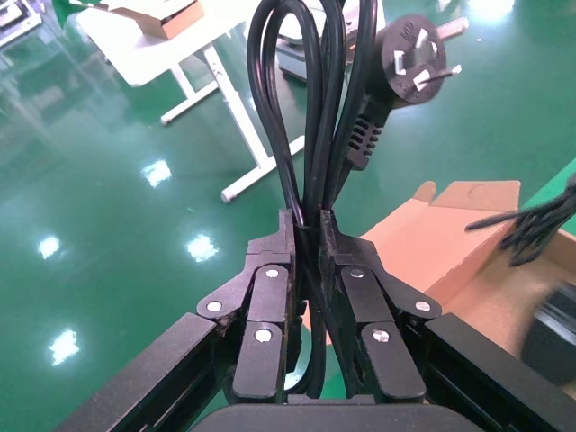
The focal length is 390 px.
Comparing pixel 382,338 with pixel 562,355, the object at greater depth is pixel 562,355.
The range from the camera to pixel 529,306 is 41.6 cm.
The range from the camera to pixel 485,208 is 44.0 cm.
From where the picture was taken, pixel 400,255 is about 45.1 cm away.
